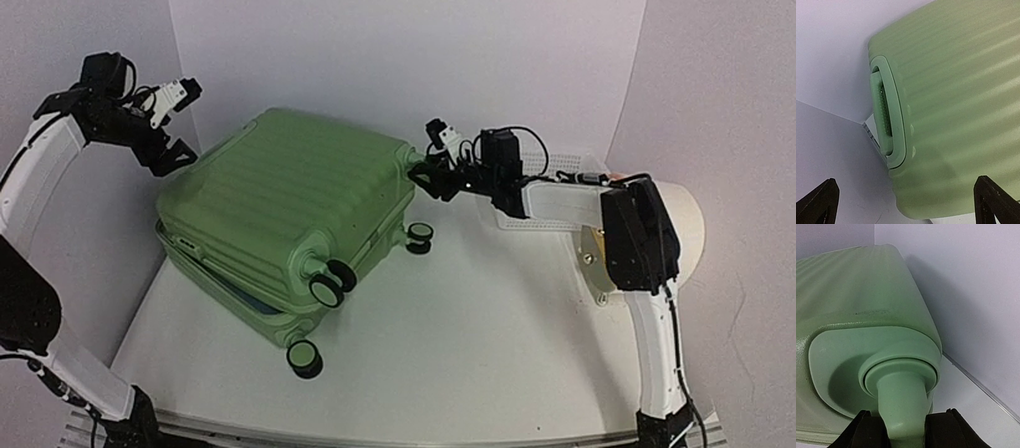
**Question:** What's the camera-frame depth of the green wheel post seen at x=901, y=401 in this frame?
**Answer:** around 0.071 m

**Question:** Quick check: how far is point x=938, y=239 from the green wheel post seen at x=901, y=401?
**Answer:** around 0.357 m

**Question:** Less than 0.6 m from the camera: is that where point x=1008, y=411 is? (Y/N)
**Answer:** Y

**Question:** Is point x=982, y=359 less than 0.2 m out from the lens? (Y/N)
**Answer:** N

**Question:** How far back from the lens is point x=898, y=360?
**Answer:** around 0.082 m

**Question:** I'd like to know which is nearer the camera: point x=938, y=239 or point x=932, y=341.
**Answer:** point x=932, y=341

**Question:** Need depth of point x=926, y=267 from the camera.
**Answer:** around 0.380 m

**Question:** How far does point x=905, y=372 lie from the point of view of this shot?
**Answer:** around 0.083 m

